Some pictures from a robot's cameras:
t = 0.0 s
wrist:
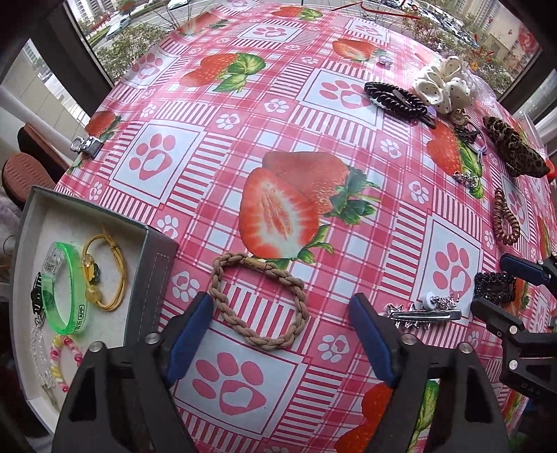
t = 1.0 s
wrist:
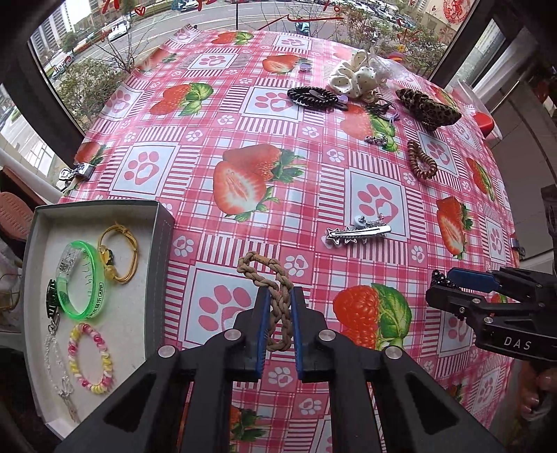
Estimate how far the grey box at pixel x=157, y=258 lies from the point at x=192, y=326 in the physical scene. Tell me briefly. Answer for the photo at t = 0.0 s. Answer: Around 4.3 centimeters.
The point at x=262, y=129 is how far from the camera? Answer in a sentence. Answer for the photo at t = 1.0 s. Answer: I'd estimate 21.7 centimeters.
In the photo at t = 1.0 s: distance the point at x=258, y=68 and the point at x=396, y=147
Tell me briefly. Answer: Just about 24.3 centimeters.
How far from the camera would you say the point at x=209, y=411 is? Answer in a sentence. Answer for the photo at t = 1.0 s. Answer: Its depth is about 4.0 centimeters.
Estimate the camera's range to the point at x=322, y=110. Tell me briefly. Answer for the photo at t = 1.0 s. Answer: Estimated at 23.7 centimeters.
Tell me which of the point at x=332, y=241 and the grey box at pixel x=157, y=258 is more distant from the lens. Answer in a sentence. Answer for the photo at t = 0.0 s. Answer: I'd go with the point at x=332, y=241.
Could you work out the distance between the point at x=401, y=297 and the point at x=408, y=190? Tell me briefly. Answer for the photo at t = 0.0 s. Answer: Looks like 7.8 centimeters.
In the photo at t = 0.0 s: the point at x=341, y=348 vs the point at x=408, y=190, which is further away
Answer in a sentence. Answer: The point at x=408, y=190 is more distant.
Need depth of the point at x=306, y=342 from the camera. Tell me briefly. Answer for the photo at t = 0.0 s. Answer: 11.4 centimeters, roughly.
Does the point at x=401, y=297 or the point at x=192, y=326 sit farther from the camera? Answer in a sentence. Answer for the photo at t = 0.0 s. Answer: The point at x=401, y=297 is deeper.
